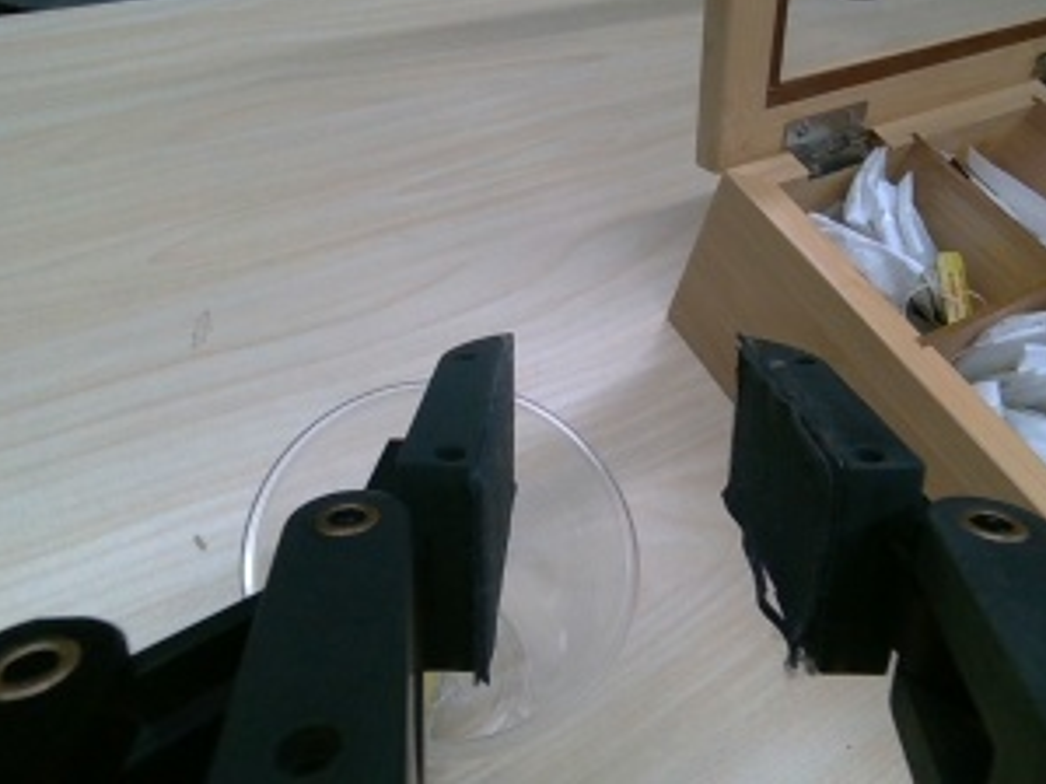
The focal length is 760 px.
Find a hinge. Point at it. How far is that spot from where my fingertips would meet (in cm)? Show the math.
Where the fingertips would meet: at (628, 414), depth ≈ 11.4 cm
Hinge: at (827, 138), depth ≈ 26.2 cm
Forward = object depth − fingertip depth = 26.2 − 11.4 = 14.8 cm
Right of the fingertips ≈ 8.2 cm
Down from the fingertips ≈ -8.6 cm
Total distance = √(forward² + right² + down²) = √(14.8² + 8.2² + (-8.6)²) = 19.0 cm
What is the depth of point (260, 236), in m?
0.300
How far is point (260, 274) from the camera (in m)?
0.288
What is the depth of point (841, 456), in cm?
7.6
